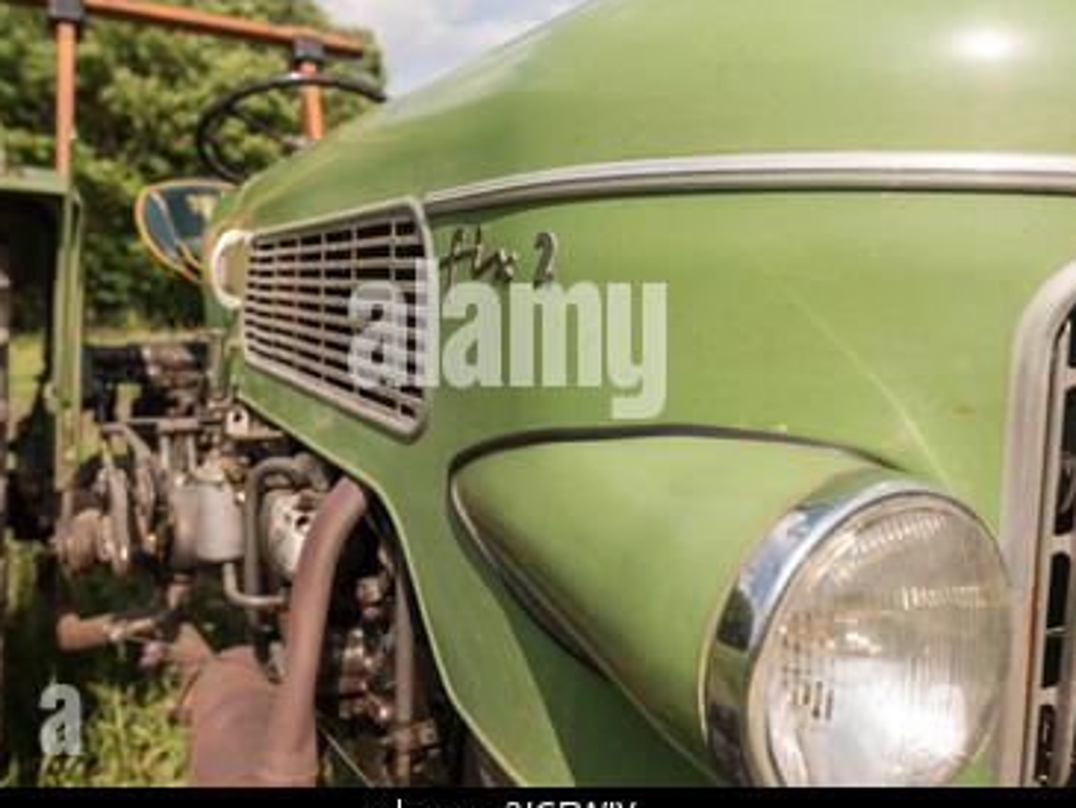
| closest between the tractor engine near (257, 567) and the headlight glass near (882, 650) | headlight glass |
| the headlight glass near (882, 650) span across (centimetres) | 19 |
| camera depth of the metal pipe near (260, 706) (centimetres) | 130 |
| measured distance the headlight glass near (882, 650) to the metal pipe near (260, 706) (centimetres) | 74 |
